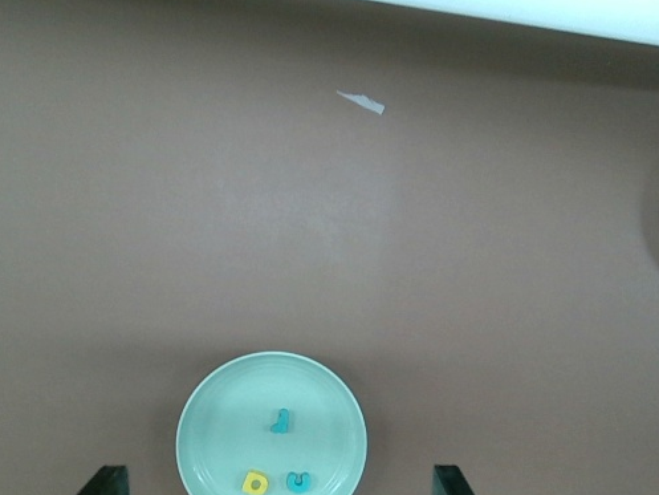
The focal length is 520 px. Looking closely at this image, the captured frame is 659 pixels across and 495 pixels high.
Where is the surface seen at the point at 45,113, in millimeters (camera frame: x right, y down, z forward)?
(-297, -140, 535)

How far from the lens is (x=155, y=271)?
540mm

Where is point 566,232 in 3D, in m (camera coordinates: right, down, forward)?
(0.266, -0.016, 0.586)

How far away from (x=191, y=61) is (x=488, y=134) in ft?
1.086

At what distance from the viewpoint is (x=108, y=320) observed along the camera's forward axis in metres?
0.533

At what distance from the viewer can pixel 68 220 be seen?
0.533 meters

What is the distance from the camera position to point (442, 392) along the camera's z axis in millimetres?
564

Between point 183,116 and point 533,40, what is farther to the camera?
point 533,40

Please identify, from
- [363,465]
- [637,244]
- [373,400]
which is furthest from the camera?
[637,244]

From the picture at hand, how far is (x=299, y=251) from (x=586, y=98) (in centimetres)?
36.6

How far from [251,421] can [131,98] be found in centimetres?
36.5

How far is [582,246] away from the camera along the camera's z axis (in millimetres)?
587

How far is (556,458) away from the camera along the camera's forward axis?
22.60 inches

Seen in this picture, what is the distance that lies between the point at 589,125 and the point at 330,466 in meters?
0.476

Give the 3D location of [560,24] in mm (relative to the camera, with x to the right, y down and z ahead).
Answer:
(251, -242, 582)

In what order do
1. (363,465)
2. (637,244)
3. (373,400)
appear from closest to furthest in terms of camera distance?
(363,465)
(373,400)
(637,244)

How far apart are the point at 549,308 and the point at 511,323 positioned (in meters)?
0.048

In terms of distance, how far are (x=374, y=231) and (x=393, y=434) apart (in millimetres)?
224

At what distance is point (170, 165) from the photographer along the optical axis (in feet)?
1.791

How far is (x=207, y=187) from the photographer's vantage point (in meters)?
0.549

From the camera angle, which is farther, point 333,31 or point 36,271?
point 333,31

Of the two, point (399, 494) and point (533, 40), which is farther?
point (533, 40)

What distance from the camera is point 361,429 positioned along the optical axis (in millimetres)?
528
